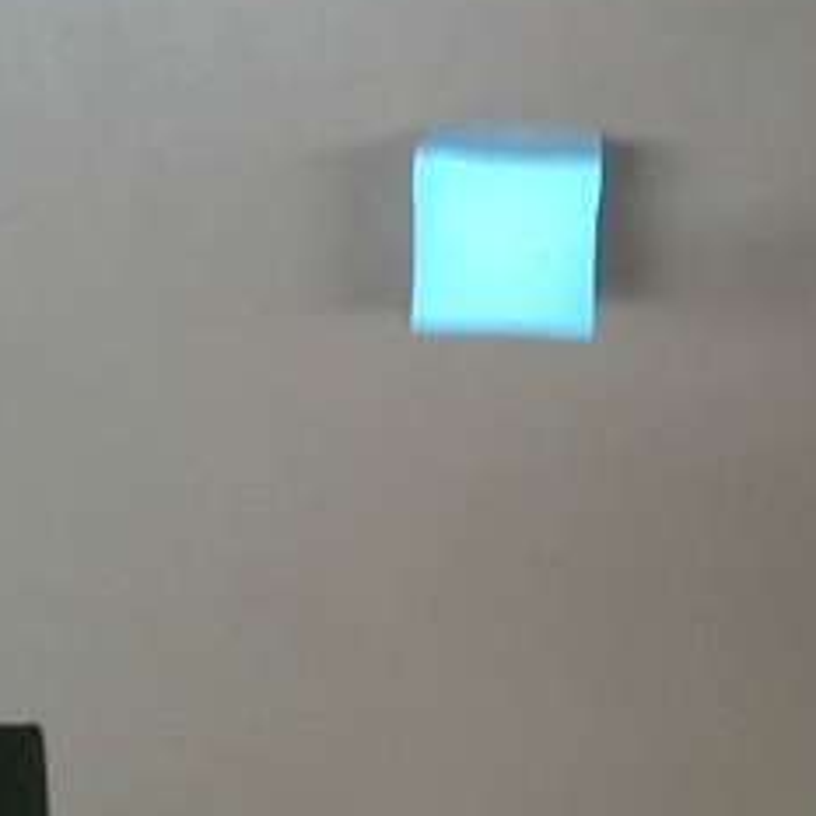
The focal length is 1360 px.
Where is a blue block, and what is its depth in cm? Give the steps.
Position in the image: (502, 197)
Opposite edges: (415, 232), (597, 232)
Size in pixels = 597 - 415 = 182 px
Physical size ≈ 5.9 cm
Distance = focal length × physical size / size in pixels = 1360 × 5.9 / 182 = 44.1 cm
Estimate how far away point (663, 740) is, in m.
0.553
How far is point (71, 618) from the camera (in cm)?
54.6
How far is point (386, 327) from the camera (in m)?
0.512
